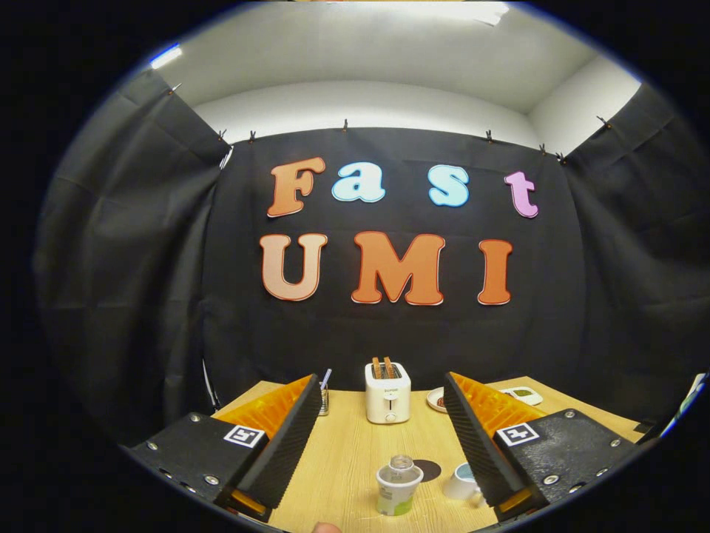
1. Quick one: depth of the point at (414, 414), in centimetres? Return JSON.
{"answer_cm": 54.7}
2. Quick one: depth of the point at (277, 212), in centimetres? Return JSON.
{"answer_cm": 90.5}
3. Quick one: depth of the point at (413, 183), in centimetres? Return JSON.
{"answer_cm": 87.7}
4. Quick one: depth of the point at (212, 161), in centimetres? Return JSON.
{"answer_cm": 88.8}
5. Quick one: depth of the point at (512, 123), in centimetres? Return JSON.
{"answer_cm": 100.7}
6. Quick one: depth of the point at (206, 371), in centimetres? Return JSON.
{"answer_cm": 79.3}
